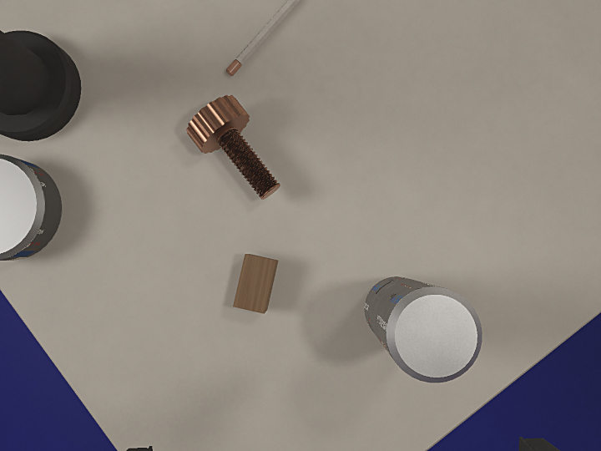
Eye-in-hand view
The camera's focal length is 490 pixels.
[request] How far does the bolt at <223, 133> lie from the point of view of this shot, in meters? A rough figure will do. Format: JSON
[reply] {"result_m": 0.38}
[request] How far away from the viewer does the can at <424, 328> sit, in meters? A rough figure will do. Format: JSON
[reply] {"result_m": 0.27}
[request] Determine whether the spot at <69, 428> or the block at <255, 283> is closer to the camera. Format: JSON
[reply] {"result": "block at <255, 283>"}
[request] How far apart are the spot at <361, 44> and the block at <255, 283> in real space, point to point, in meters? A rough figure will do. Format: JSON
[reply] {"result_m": 0.22}
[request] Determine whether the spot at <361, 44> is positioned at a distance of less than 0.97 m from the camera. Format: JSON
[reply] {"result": true}
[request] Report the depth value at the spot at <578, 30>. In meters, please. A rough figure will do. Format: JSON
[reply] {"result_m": 0.41}
